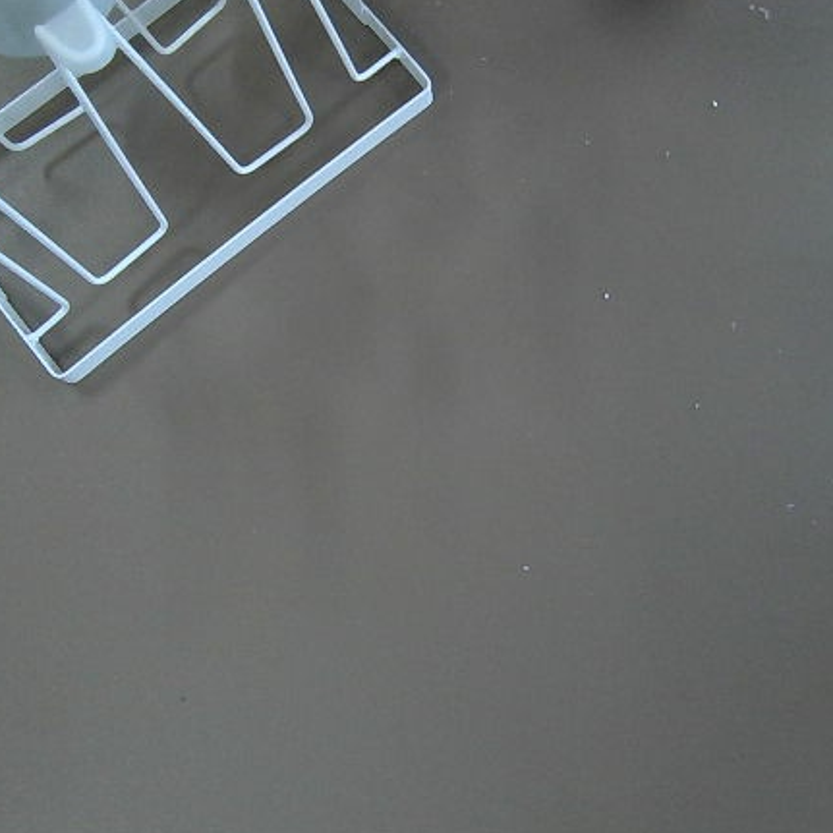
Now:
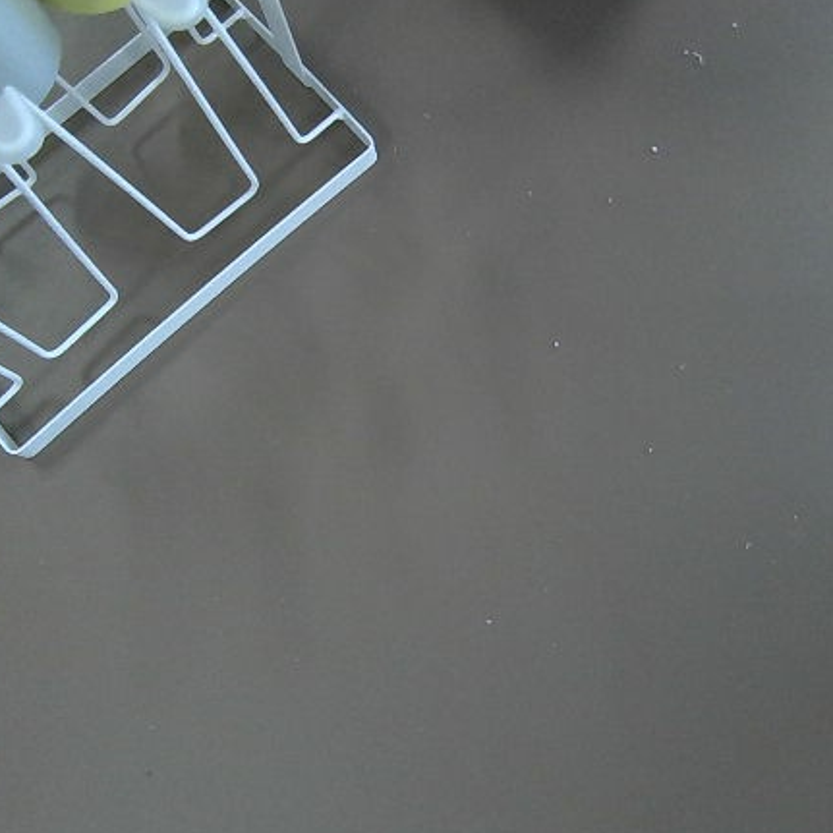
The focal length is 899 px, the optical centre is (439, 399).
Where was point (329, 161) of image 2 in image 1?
[384, 100]
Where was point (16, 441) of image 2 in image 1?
[60, 366]
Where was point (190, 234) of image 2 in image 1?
[242, 167]
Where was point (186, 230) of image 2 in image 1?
[238, 163]
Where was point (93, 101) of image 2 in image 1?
[150, 28]
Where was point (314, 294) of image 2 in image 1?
[363, 234]
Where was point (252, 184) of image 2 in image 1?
[306, 119]
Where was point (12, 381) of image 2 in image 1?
[59, 305]
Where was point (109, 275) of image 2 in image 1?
[160, 204]
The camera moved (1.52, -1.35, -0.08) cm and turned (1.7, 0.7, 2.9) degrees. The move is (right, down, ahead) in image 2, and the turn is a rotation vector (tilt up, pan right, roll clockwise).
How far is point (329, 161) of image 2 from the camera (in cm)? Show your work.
Same point in image 1: (384, 100)
Lens distortion: small
Without the rotation = (384, 100) rotated by (-1.7, -0.7, -2.9) degrees = (359, 132)
Parallax in x = 359 - 329 = 30 px
Pixels from centre = 359 - 439 = -80 px
Depth = (focal length * move right - pixels from centre * move ahead) / parallax = (899 * 1.52 - (-80) * (-0.08)) / 30 = (1366.48 - 6.4) / 30 = 1360.08 / 30 = 45.3 cm
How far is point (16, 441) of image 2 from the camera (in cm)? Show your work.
Same point in image 1: (60, 366)
Lens distortion: small
Without the rotation = (60, 366) rotated by (-1.7, -0.7, -2.9) degrees = (47, 412)
Parallax in x = 47 - 16 = 31 px
Pixels from centre = 47 - 439 = -392 px
Depth = (focal length * move right - pixels from centre * move ahead) / parallax = (899 * 1.52 - (-392) * (-0.08)) / 31 = (1366.48 - 31.36) / 31 = 1335.12 / 31 = 43.1 cm
